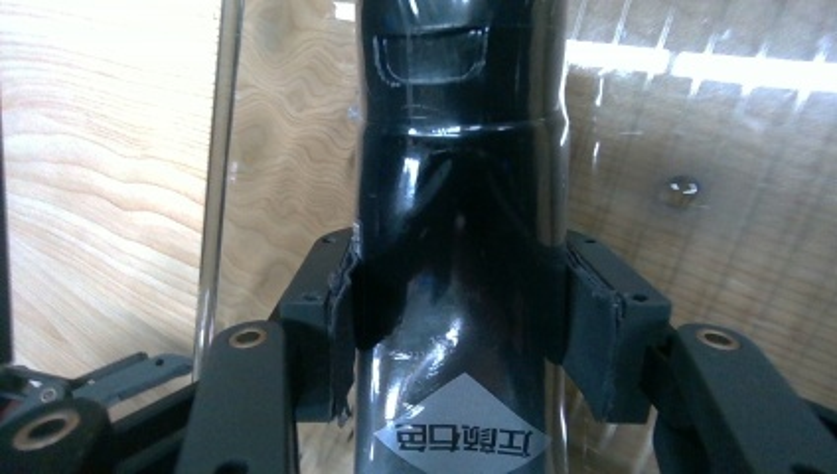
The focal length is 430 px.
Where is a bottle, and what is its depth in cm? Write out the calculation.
Pixel: (460, 228)
Edge pixels: (356, 235), (564, 238)
Apparent span = sqrt((564 - 356)**2 + (238 - 235)**2) = 208 px
True span ~ 4.0 cm
Distance from the camera = focal length * true span / apparent span = 430 * 4.0 / 208 = 8.3 cm
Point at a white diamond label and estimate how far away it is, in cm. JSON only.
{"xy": [460, 435], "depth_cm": 7.8}
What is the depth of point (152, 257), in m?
0.212
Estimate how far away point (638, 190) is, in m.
0.113
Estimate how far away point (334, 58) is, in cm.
14.6
